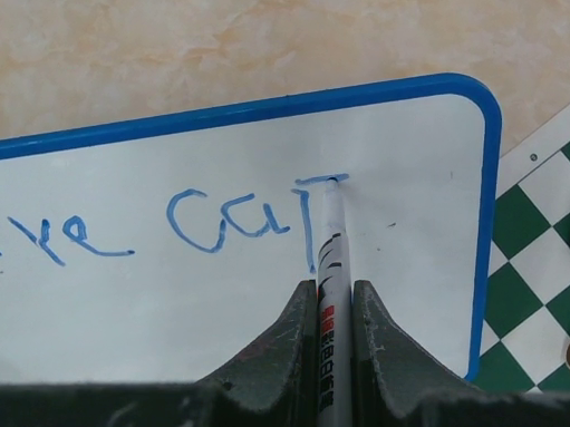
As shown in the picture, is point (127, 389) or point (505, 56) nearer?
point (127, 389)

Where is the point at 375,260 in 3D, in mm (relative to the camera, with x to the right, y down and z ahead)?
(39, 20, 206)

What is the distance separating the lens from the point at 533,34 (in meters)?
0.316

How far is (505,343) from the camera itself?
298mm

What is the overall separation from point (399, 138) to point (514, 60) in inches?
8.18

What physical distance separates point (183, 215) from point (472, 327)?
0.144 metres

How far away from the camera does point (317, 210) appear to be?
0.193 meters

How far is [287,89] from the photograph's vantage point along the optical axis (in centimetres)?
34.8

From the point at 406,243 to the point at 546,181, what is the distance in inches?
6.57

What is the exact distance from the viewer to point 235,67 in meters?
0.357

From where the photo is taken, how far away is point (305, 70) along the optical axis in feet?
1.137

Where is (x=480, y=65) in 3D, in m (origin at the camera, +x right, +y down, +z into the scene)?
(0.136, -0.104, 0.322)

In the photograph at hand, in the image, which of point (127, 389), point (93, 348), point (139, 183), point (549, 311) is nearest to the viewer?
point (127, 389)

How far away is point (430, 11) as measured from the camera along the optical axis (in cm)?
33.3

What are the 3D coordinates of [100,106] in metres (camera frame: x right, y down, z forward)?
(-0.133, -0.078, 0.375)

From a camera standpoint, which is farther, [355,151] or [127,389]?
[355,151]

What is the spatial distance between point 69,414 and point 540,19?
1.222 feet

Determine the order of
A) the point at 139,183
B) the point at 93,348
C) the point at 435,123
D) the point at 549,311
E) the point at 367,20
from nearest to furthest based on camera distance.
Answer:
the point at 435,123, the point at 139,183, the point at 93,348, the point at 549,311, the point at 367,20

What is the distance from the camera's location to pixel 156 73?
369mm

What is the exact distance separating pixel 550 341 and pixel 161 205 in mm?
256

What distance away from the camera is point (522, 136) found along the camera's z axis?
0.311 metres

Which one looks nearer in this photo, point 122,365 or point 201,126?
point 201,126

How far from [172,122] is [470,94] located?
3.90 inches
